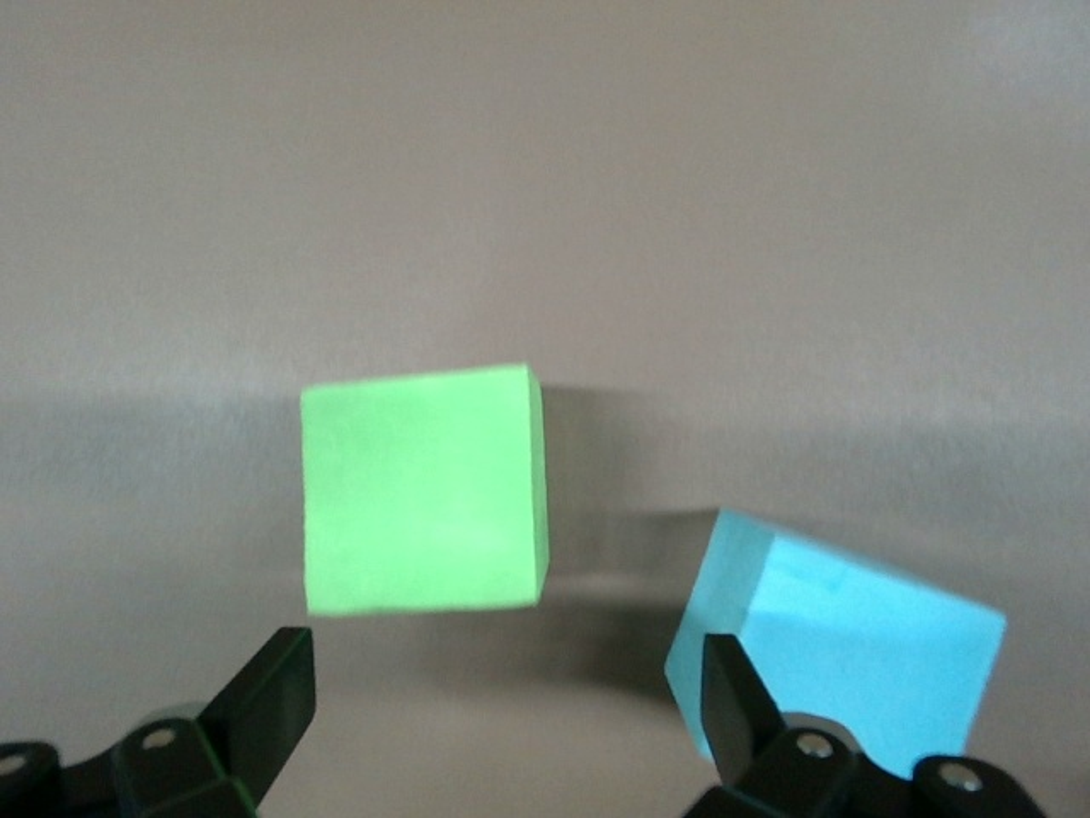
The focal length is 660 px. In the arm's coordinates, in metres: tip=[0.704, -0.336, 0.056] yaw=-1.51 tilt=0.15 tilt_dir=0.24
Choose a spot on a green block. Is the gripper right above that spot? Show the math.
Green block: at (421, 464)
Where the gripper would land: (525, 610)
Gap right in the picture ≈ -0.021 m
Gap up in the picture ≈ 0.051 m
Picture right, in the arm's axes = (cos(yaw), sin(yaw)) = (cos(-1.51), sin(-1.51)) = (0.061, -0.998)
Picture up, in the arm's axes = (-sin(yaw), cos(yaw)) = (0.998, 0.061)
Move = gap right * picture right + gap up * picture up = -0.021 * (0.061, -0.998) + 0.051 * (0.998, 0.061) = (0.050, 0.024) m
Goal = tip + move = (0.704, -0.336) + (0.050, 0.024) = (0.754, -0.312) m
Distance to move = sqrt(0.050^2 + 0.024^2) = 0.055 m
Lined up (within 0.02 m)? 0.055 >= 0.02, so no
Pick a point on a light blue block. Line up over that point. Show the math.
Light blue block: at (854, 643)
Where the gripper would land: (525, 610)
Gap right in the picture ≈ 0.085 m
Gap up in the picture ≈ 0.005 m, after correcting for the viewing angle (in raw pixels, the point is below the landing spot)
Picture right, in the arm's axes = (cos(yaw), sin(yaw)) = (cos(-1.51), sin(-1.51)) = (0.061, -0.998)
Picture up, in the arm's axes = (-sin(yaw), cos(yaw)) = (0.998, 0.061)
Move = gap right * picture right + gap up * picture up = 0.085 * (0.061, -0.998) + 0.005 * (0.998, 0.061) = (0.010, -0.085) m
Goal = tip + move = (0.704, -0.336) + (0.010, -0.085) = (0.714, -0.421) m
Distance to move = sqrt(0.010^2 + (-0.085)^2) = 0.086 m
Lined up already (within 0.02 m)? 0.086 >= 0.02, so no
